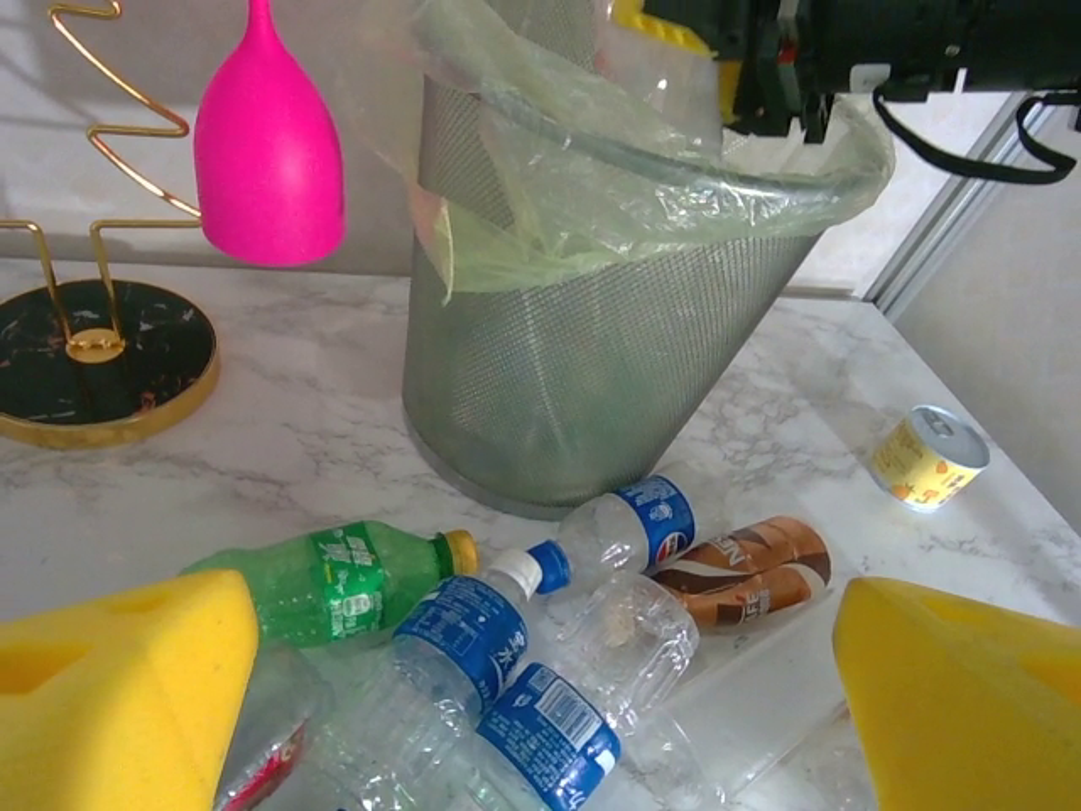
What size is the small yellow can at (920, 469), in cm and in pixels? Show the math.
True size ~ 9.0 cm
Edges: (895, 497), (962, 423)
Size in the image = sqrt((962 - 895)**2 + (497 - 423)**2) = 100 px
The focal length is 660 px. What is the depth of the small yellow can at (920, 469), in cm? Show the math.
Distance = focal length * true size / size in the image = 660 * 9.0 / 100 = 59.4 cm
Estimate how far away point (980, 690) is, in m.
0.065
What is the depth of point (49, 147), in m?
0.492
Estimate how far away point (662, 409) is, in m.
0.411
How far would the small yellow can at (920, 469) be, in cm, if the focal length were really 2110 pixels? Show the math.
Distance = focal length * true size / size in the image = 2110 * 9.0 / 100 = 189.9 cm
